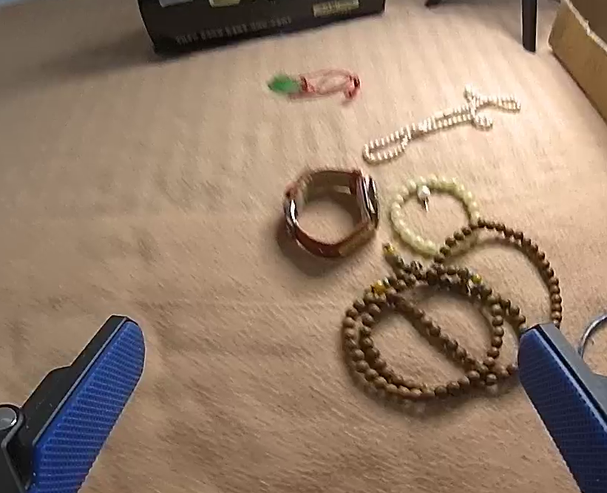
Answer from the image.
<question>Measure the straight-line distance from pixel (591, 479) to pixel (517, 199). Report lengths in mm. Digits only.</question>
<answer>244</answer>
<question>Depth reading at pixel (253, 480), in mm? Digits only.</question>
<answer>205</answer>
<question>Is pixel (398, 140) out past 400 mm from the camera? Write 1 for yes and 0 for no.</question>
<answer>0</answer>
<question>Need the closer of pixel (517, 199) and pixel (591, 479) to the camera.</question>
<answer>pixel (591, 479)</answer>
